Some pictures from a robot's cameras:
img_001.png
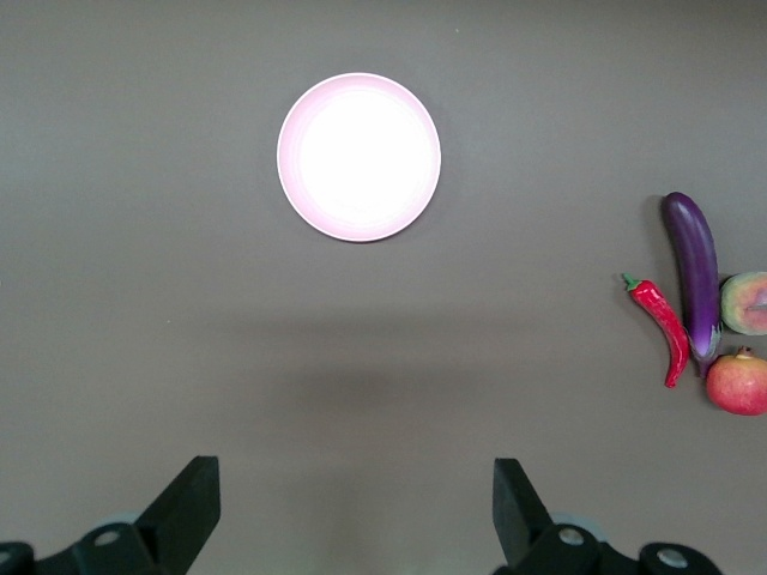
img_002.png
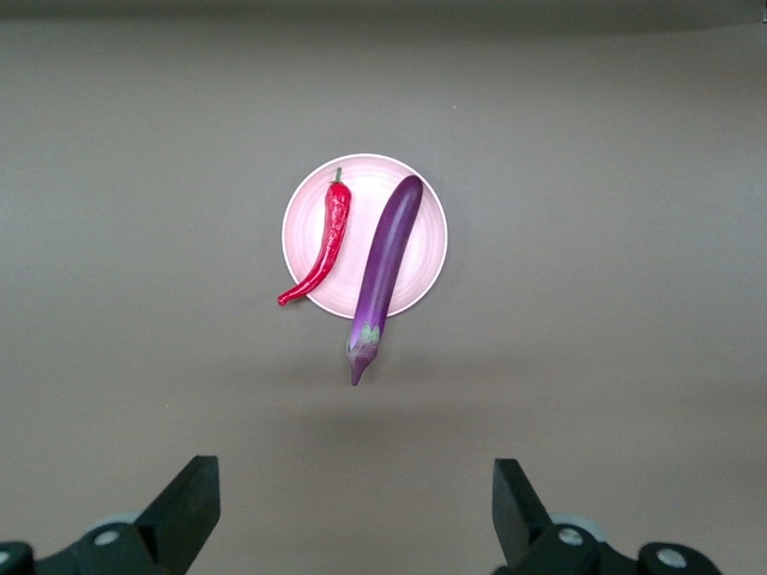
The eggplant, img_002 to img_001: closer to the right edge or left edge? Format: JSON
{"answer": "right edge"}
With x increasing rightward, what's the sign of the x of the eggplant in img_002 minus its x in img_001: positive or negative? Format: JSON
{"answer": "negative"}
